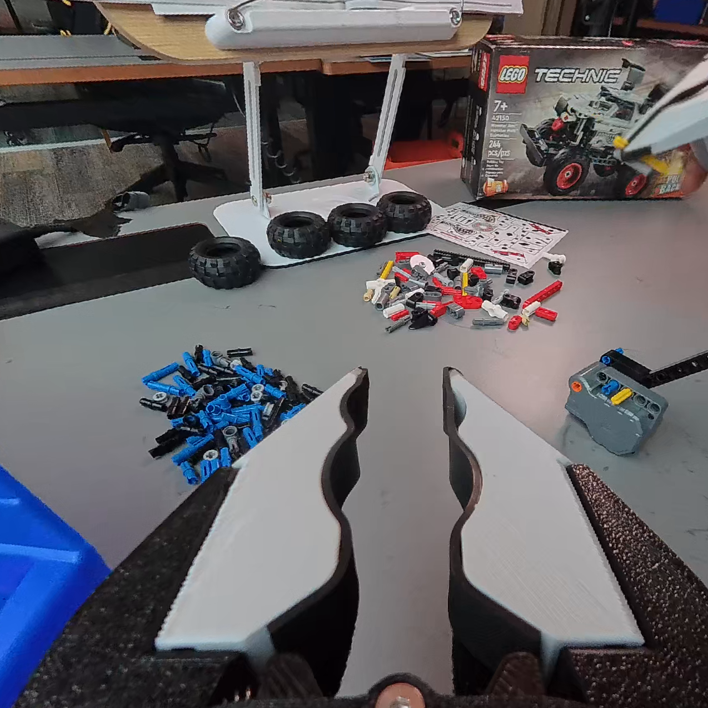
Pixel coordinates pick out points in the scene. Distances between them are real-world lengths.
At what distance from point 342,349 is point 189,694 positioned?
28.0 centimetres

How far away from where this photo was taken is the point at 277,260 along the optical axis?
1.421 ft

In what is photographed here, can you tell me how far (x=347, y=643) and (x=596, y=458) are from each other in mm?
166

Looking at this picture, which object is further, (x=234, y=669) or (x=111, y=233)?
(x=111, y=233)

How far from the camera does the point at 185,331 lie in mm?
356

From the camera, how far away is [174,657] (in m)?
0.059

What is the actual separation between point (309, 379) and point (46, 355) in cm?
18.1

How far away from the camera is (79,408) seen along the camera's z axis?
29.4 cm

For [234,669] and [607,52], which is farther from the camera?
[607,52]

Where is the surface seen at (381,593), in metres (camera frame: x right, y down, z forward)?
(0.012, 0.106, 0.182)

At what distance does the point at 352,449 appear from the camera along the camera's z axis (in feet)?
0.340

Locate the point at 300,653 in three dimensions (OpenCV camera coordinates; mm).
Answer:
(-8, 46, 63)

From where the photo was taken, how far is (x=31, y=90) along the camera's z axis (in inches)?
62.02

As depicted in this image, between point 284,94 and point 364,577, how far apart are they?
198.7 centimetres

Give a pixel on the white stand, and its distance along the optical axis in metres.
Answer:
[321, 29], 0.369 metres

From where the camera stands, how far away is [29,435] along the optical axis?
278 millimetres

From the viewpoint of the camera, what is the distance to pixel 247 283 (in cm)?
40.5

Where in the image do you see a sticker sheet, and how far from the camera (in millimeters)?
(497, 231), 481 millimeters

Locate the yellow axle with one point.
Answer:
(654,162)

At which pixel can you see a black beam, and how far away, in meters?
(692, 365), 0.197 meters
